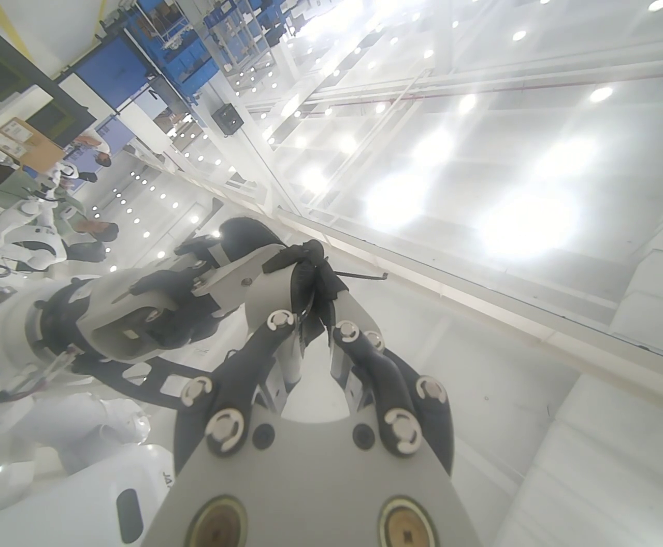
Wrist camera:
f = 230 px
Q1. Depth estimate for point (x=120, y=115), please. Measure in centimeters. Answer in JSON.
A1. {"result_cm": 474.1}

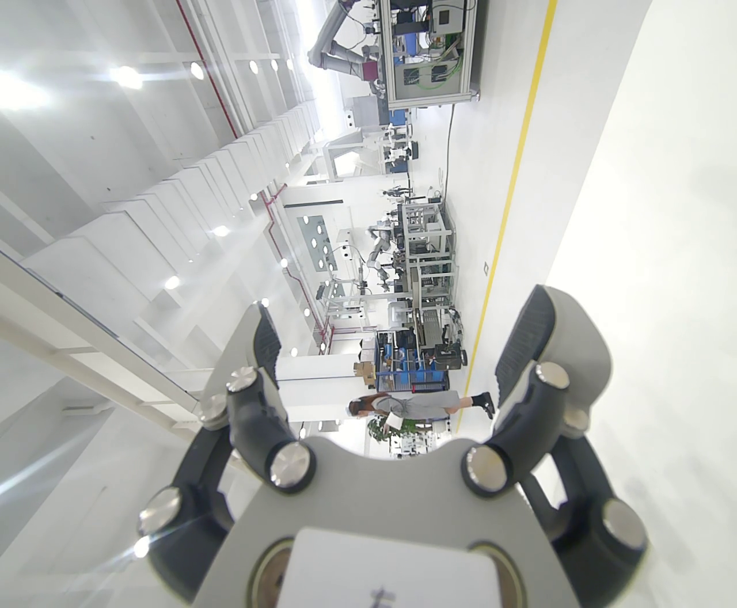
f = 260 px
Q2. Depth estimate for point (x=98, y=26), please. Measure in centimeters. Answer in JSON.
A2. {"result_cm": 291.2}

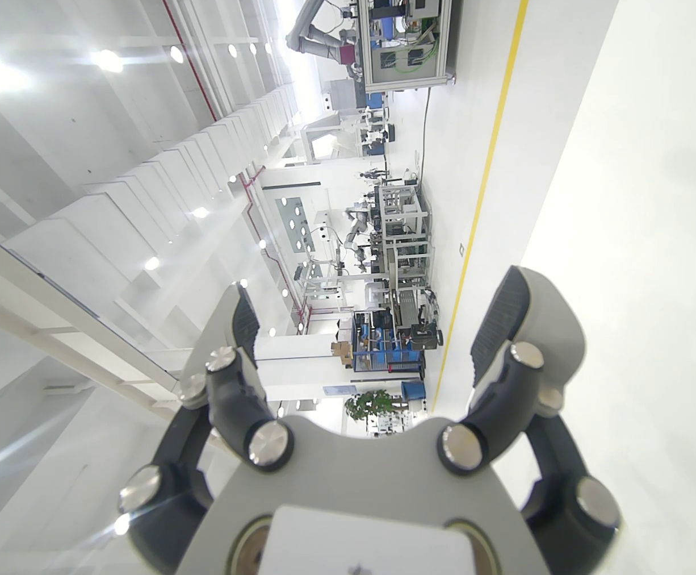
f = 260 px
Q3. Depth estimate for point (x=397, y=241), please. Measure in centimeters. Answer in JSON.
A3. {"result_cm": 448.1}

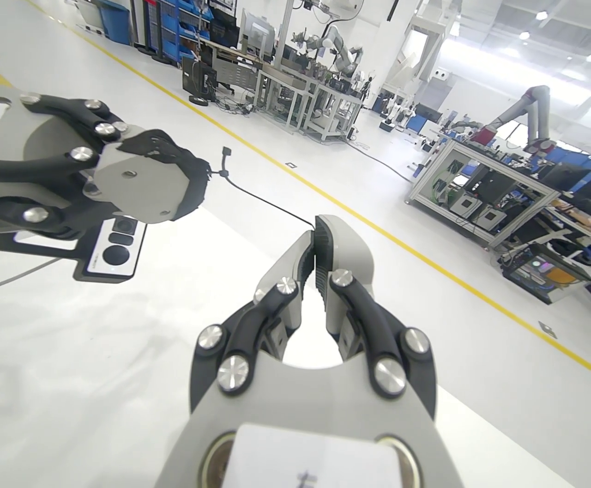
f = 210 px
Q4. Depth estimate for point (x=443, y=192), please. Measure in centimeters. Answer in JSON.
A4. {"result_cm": 282.8}

